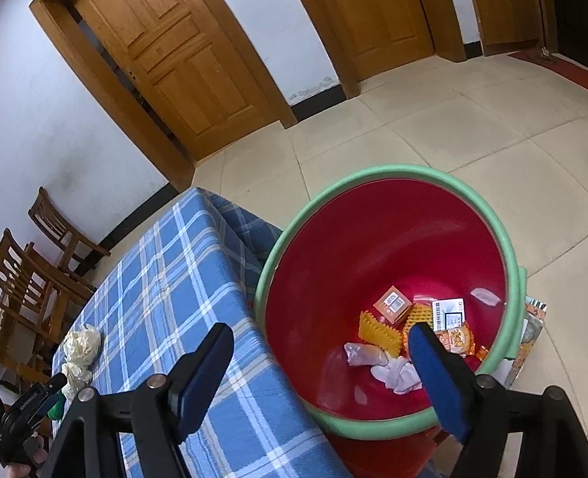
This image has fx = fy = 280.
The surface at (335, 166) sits 1216 mm from the camera.
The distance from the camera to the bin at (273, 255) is 292 mm.
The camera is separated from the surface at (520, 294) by 150 mm.
